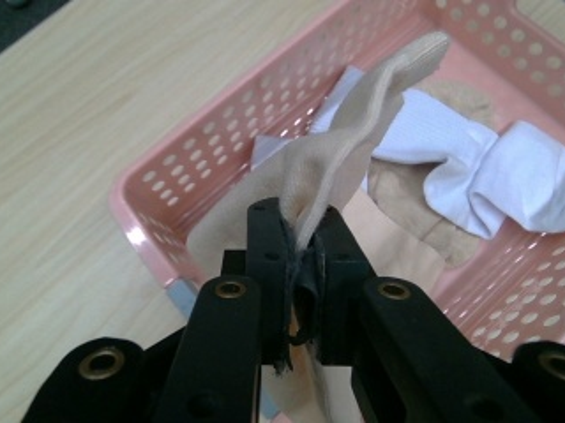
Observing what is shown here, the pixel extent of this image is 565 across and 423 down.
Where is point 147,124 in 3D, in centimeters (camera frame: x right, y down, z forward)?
(-10.9, -7.0, 30.1)

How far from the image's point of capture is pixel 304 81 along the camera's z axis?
272mm

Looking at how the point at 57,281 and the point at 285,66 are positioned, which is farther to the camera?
the point at 57,281

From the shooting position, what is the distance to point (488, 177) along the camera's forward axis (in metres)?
0.27

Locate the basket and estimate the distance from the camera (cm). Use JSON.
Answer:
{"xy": [184, 168], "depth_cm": 23.8}

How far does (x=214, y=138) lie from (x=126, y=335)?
0.496ft

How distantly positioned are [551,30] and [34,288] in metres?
0.46

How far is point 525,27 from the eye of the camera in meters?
0.28

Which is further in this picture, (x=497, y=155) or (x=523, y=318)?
(x=497, y=155)

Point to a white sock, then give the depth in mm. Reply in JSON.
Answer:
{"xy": [519, 177], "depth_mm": 277}

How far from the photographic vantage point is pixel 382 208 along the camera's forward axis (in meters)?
0.26

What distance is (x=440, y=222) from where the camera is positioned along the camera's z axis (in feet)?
0.86

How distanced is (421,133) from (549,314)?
0.445 ft

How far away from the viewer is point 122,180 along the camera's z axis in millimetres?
202

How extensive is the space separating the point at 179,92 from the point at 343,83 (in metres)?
0.13

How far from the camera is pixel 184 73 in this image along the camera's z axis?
1.026 ft

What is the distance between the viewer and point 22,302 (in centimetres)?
26.7

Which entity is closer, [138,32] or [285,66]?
[285,66]

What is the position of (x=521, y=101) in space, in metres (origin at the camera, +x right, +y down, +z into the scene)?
(0.183, -0.085, 0.306)
